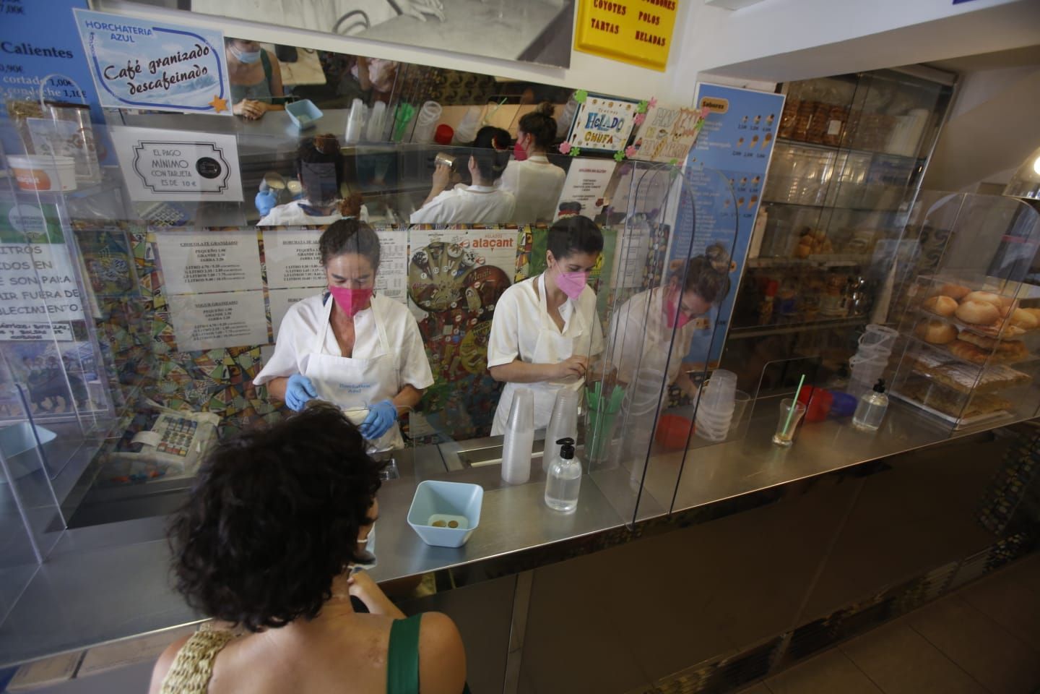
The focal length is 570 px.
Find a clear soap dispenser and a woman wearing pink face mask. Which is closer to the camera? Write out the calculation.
Clear soap dispenser: pixel (564, 478), depth ≈ 128.7 cm
Woman wearing pink face mask: pixel (351, 341), depth ≈ 167.3 cm
Compare the depths: 128.7 < 167.3
Closer: clear soap dispenser
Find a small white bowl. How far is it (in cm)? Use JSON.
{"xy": [445, 507], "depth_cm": 128.8}
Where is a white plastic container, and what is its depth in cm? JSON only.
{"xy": [519, 438], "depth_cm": 134.7}
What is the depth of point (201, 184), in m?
1.526
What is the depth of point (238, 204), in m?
1.582
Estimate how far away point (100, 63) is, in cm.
135.3
